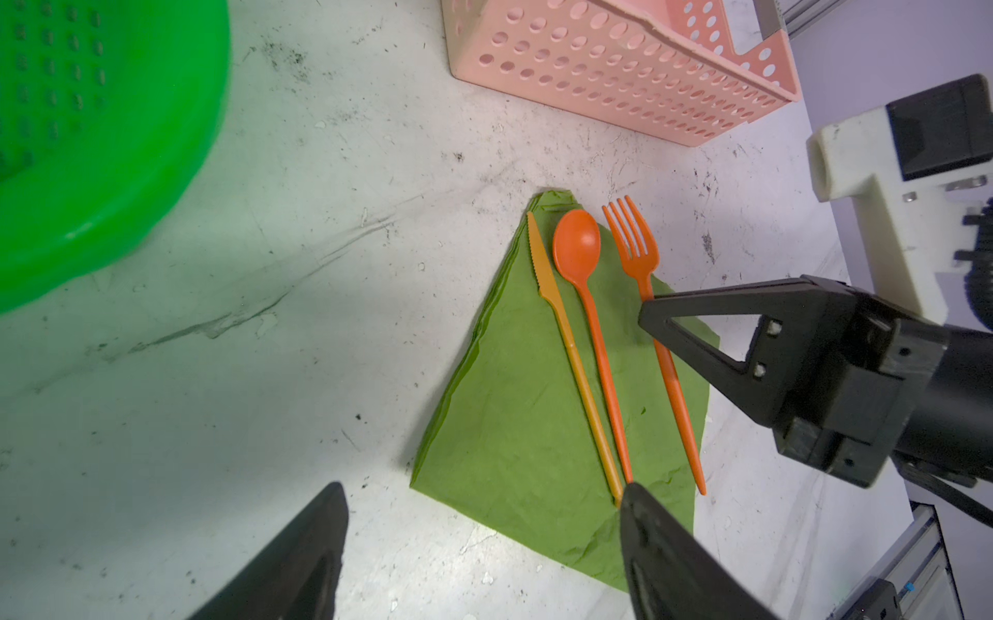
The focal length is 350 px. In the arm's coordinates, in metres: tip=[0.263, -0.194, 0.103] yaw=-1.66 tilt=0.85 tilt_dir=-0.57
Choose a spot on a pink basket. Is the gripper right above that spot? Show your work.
Pink basket: at (639, 65)
Spot straight below the gripper: (399, 465)
Gap right in the picture ≈ 0.123 m
Gap up in the picture ≈ 0.222 m
Picture right, in the arm's axes = (cos(yaw), sin(yaw)) = (cos(-1.66), sin(-1.66)) = (-0.089, -0.996)
Picture up, in the arm's axes = (-sin(yaw), cos(yaw)) = (0.996, -0.089)
Move = gap right · picture right + gap up · picture up = 0.123 · (-0.089, -0.996) + 0.222 · (0.996, -0.089) = (0.210, -0.142) m
Goal = tip + move = (0.263, -0.194) + (0.210, -0.142) = (0.473, -0.336) m
Length of the move = √(0.210² + (-0.142)²) = 0.254 m
Lined up (within 0.02 m)? 0.254 ≥ 0.02, so no
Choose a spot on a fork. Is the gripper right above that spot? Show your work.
Fork: at (639, 250)
Spot straight below the gripper: (399, 465)
Gap right in the picture ≈ 0.130 m
Gap up in the picture ≈ 0.111 m
Picture right, in the arm's axes = (cos(yaw), sin(yaw)) = (cos(-1.66), sin(-1.66)) = (-0.089, -0.996)
Picture up, in the arm's axes = (-sin(yaw), cos(yaw)) = (0.996, -0.089)
Move = gap right · picture right + gap up · picture up = 0.130 · (-0.089, -0.996) + 0.111 · (0.996, -0.089) = (0.099, -0.139) m
Goal = tip + move = (0.263, -0.194) + (0.099, -0.139) = (0.362, -0.333) m
Length of the move = √(0.099² + (-0.139)²) = 0.171 m
Lined up (within 0.02 m)? 0.171 ≥ 0.02, so no
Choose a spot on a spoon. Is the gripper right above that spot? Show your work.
Spoon: at (577, 233)
Spot straight below the gripper: (399, 465)
Gap right in the picture ≈ 0.102 m
Gap up in the picture ≈ 0.126 m
Picture right, in the arm's axes = (cos(yaw), sin(yaw)) = (cos(-1.66), sin(-1.66)) = (-0.089, -0.996)
Picture up, in the arm's axes = (-sin(yaw), cos(yaw)) = (0.996, -0.089)
Move = gap right · picture right + gap up · picture up = 0.102 · (-0.089, -0.996) + 0.126 · (0.996, -0.089) = (0.116, -0.113) m
Goal = tip + move = (0.263, -0.194) + (0.116, -0.113) = (0.379, -0.307) m
Length of the move = √(0.116² + (-0.113)²) = 0.162 m
Lined up (within 0.02 m)? 0.162 ≥ 0.02, so no
